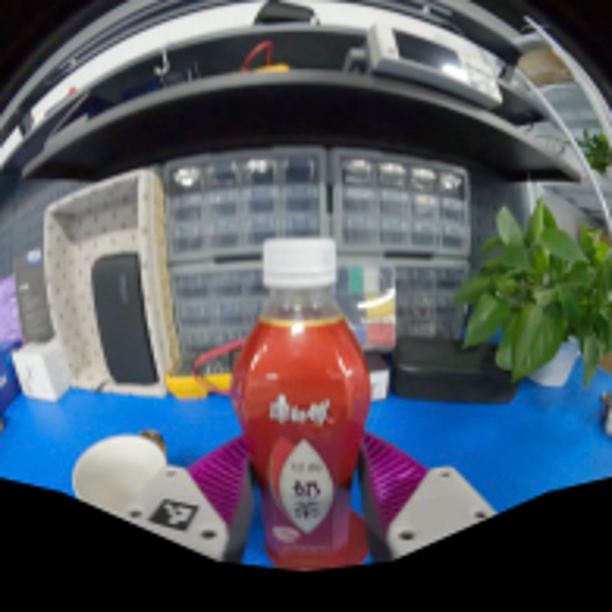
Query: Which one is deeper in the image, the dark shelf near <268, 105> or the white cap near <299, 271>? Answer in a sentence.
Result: Comparing the dark shelf near <268, 105> and the white cap near <299, 271>, the more distant object is the dark shelf.
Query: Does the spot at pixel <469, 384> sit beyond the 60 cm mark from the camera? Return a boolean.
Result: False
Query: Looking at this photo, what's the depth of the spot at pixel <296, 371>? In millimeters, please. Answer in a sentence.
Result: The camera sees the spot at pixel <296, 371> at a depth of 92 mm.
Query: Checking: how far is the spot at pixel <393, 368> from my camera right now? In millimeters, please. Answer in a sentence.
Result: The depth of the spot at pixel <393, 368> is 368 mm.
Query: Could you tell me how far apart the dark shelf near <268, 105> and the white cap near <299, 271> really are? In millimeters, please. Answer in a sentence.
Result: As the crow flies, the dark shelf near <268, 105> to the white cap near <299, 271> is 375 mm.
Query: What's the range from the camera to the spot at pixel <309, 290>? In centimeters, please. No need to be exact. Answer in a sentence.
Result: The spot at pixel <309, 290> appears at a camera distance of 10 cm.
